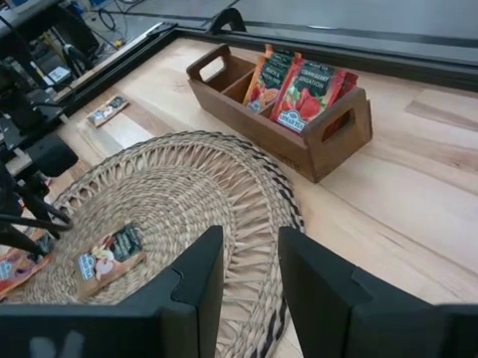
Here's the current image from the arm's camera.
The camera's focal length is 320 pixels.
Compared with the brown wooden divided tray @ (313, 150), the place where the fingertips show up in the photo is lower.
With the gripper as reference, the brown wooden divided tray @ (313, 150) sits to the right.
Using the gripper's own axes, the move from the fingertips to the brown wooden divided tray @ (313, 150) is 0.071 m right, 0.021 m down and 0.181 m forward.
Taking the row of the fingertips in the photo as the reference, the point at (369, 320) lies below it.
